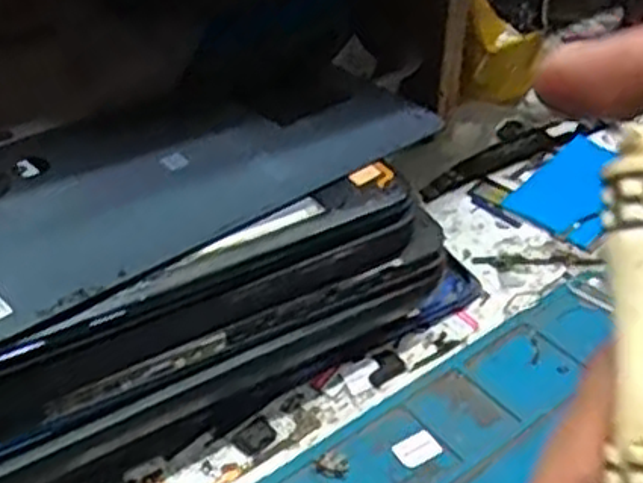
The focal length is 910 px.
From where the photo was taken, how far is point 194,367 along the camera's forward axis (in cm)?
23.7

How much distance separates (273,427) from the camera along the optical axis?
0.882 ft

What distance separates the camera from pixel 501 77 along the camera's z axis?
1.269 ft

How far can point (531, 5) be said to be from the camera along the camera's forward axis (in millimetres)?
394

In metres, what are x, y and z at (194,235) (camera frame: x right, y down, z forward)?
(-0.032, -0.002, 0.229)

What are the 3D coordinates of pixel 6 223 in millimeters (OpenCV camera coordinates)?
(-80, -5, 227)

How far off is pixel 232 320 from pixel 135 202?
0.133 ft

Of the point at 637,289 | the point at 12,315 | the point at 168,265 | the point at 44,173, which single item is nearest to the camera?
the point at 637,289

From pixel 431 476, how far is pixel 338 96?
12.0cm

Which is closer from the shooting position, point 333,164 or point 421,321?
point 333,164

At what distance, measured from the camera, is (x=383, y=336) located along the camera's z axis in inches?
11.68

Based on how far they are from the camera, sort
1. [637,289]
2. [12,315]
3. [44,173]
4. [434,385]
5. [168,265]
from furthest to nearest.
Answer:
[434,385] > [44,173] > [168,265] > [12,315] > [637,289]

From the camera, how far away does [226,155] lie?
26.0 cm

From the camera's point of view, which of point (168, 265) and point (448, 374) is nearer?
point (168, 265)

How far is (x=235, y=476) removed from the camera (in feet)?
0.839

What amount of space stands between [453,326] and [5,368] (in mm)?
153

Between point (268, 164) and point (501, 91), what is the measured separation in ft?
0.545

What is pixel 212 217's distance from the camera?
0.236 meters

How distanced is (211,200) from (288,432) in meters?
0.074

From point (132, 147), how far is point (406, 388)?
11.0 centimetres

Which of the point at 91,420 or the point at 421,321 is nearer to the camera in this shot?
the point at 91,420

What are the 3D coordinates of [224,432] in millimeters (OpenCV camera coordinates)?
(-29, 56, 268)

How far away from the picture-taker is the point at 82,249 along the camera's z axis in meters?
0.219
